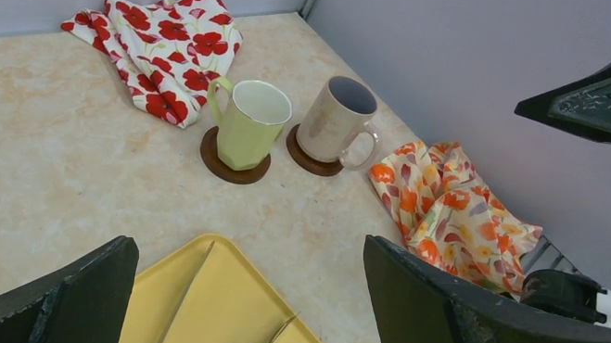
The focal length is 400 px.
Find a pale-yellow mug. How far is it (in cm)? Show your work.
Pixel: (257, 135)
Edges: (249, 81), (249, 169)
Apparent span = 169 − 81 = 88 px
True span ≈ 12.1 cm
Depth = focal length × true span ÷ apparent span = 400 × 12.1 ÷ 88 = 55.0 cm
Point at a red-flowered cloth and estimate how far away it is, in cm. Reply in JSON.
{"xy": [169, 41], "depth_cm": 68.7}
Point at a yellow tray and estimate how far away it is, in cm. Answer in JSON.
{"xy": [210, 300], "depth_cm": 46.5}
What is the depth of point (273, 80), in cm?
76.7
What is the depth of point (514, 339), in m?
0.067
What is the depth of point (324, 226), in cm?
59.6
